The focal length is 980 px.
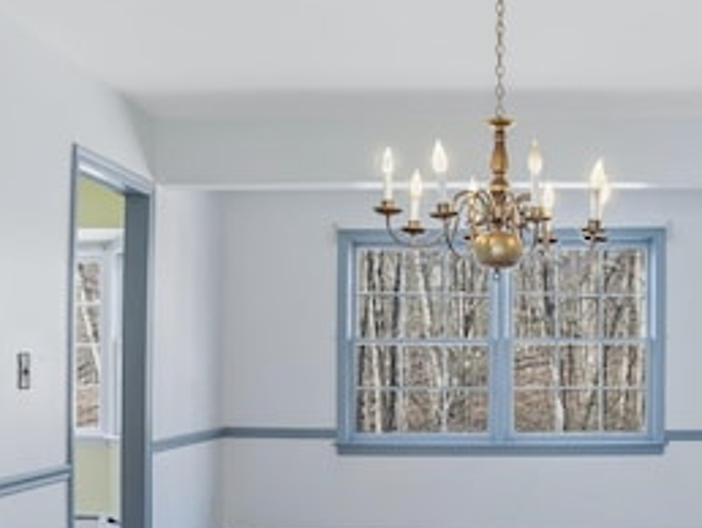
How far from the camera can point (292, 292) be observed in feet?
20.3

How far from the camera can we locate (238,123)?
16.8 feet

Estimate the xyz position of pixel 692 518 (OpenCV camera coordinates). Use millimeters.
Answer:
(2091, 1555, 5675)

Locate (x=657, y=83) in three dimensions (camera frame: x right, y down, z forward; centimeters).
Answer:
(132, -78, 418)

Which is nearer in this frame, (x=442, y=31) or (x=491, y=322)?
(x=442, y=31)

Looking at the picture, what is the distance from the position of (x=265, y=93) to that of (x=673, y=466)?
3.26 metres

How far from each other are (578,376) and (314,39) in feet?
10.1

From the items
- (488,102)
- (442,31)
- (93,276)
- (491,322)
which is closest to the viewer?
(442,31)

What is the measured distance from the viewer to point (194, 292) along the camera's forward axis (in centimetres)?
577

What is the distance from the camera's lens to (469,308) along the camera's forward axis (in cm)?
614

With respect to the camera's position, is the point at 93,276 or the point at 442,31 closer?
the point at 442,31

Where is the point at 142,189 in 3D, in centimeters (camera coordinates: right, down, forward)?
(-98, -35, 502)

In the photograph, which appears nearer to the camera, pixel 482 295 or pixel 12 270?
pixel 12 270

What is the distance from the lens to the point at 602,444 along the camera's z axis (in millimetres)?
5799

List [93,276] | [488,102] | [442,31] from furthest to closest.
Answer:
[93,276], [488,102], [442,31]

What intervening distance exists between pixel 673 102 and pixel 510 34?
1.22 m

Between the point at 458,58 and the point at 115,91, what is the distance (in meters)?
1.63

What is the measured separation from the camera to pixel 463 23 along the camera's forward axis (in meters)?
3.56

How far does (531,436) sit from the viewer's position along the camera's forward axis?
5.96 m

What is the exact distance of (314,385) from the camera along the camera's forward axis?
241 inches

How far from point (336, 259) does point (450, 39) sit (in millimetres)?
2579

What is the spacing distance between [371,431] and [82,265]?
271 cm

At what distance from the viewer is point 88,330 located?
7.62 m
